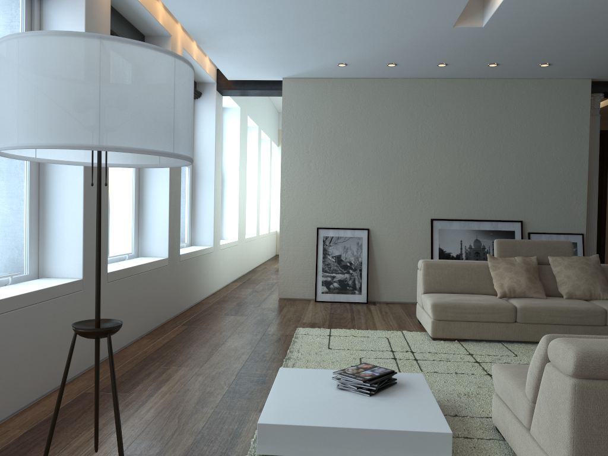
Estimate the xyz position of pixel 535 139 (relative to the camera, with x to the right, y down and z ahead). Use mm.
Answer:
(3024, -1161, 6885)

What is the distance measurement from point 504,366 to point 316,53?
4.31 meters

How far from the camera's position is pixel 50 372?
3.33 metres

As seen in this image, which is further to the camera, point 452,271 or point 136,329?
point 452,271

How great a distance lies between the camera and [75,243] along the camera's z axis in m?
3.72

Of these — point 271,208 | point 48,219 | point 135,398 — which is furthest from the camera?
point 271,208

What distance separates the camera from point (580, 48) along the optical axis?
5.62 m

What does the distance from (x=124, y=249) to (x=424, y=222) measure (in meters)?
3.84

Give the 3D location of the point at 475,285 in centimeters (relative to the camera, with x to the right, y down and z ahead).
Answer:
(174, 59, 534)

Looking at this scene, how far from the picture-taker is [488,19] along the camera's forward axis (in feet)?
15.9

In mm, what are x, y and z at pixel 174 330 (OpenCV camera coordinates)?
(-1264, 1003, 5155)

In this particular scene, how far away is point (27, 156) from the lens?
2108 millimetres

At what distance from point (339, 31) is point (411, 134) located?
2173 mm

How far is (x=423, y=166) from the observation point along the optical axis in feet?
23.0

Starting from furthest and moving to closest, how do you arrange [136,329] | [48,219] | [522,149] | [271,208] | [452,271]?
[271,208] → [522,149] → [452,271] → [136,329] → [48,219]

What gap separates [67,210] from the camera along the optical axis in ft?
12.2

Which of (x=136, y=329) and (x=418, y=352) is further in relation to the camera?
(x=136, y=329)

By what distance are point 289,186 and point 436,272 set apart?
8.31 ft

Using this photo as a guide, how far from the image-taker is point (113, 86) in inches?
66.5

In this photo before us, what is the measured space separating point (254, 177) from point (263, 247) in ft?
6.29

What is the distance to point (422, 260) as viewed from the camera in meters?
5.68

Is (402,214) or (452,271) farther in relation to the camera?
(402,214)

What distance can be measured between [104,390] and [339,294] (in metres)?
3.97
